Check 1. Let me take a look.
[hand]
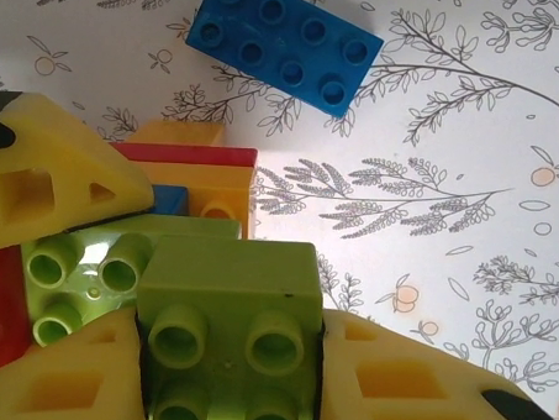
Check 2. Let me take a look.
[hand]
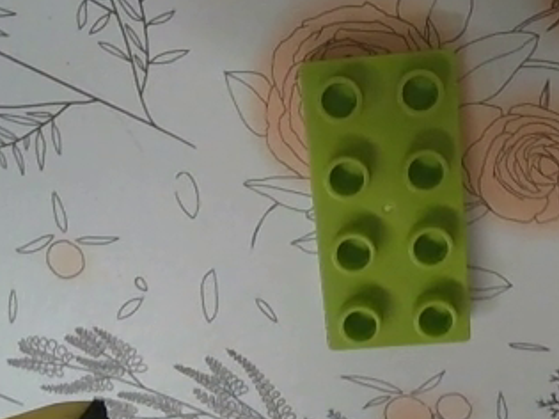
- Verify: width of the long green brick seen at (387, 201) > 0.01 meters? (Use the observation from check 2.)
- Yes.
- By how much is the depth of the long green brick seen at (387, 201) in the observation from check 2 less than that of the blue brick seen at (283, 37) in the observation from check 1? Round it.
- 0.02 meters.
